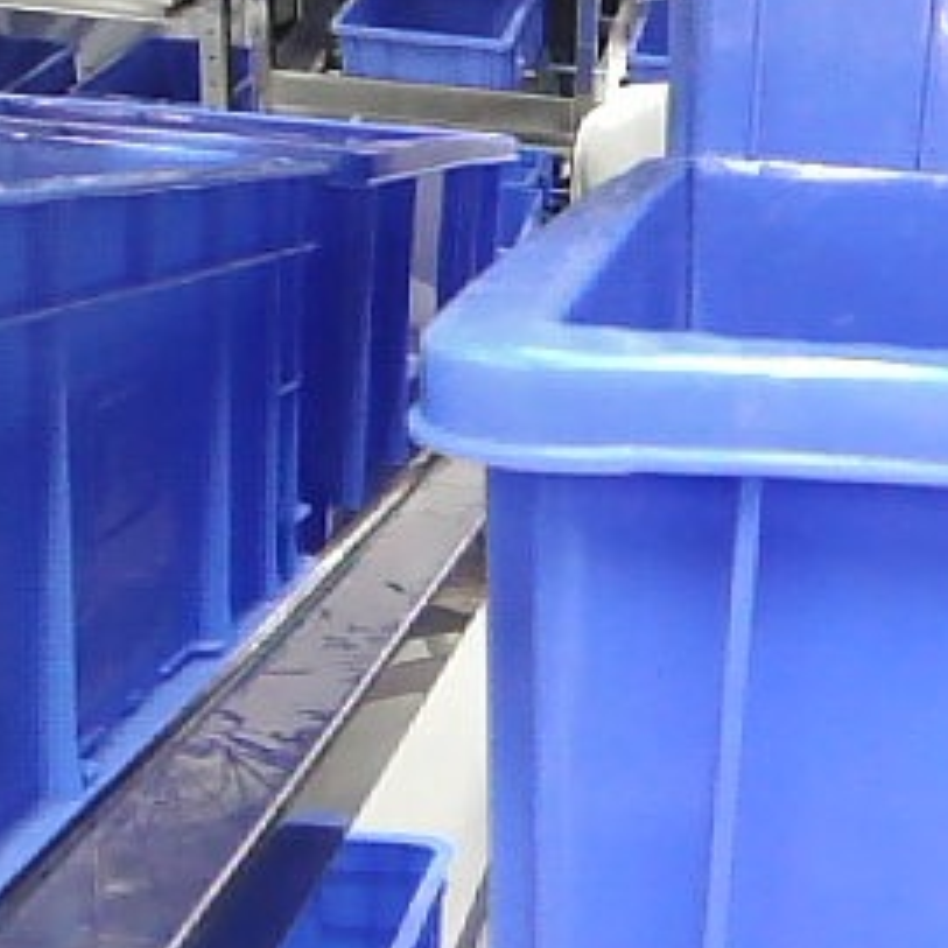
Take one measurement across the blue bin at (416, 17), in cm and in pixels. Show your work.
Physical size ≈ 31.9 cm
Edge pixels: (342, 9), (544, 31)
Size in pixels = √((544 − 342)² + (31 − 9)²) = 203 px
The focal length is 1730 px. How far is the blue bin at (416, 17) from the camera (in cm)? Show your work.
Distance from the camera = focal length × physical size ÷ size in pixels = 1730 × 31.9 ÷ 203 = 271.9 cm
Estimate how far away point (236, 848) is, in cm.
40.5
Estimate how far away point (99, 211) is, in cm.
41.9
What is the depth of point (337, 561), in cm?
67.1
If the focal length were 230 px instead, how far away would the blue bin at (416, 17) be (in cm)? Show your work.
Distance from the camera = focal length × physical size ÷ size in pixels = 230 × 31.9 ÷ 203 = 36.1 cm
